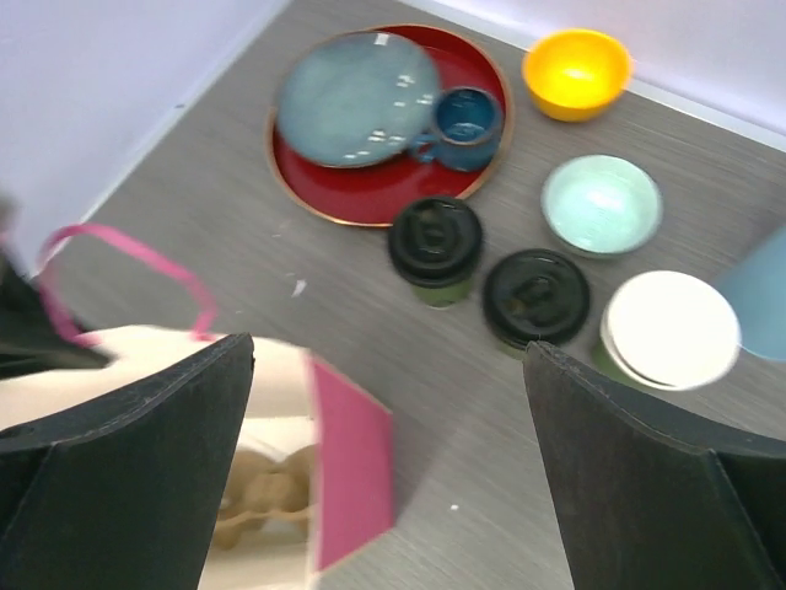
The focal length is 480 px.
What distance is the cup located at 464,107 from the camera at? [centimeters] 55.4 centimeters.
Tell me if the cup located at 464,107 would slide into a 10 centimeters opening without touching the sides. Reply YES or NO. YES.
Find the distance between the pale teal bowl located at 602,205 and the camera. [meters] 0.505 meters.
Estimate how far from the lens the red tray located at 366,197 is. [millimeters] 577 millimeters.
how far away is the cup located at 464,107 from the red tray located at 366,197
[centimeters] 15.3 centimeters.
